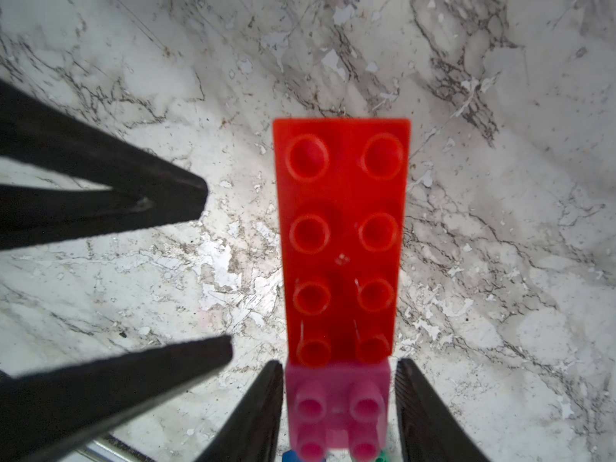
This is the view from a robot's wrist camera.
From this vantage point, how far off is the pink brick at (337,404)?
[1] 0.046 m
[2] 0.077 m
2
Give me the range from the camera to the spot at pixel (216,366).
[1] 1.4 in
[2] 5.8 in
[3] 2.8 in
3
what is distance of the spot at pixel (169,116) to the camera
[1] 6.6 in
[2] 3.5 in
1
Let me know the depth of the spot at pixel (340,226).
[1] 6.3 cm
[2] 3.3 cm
1
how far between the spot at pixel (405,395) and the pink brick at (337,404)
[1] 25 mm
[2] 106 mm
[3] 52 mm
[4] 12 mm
1
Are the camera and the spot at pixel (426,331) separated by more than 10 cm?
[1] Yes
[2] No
1
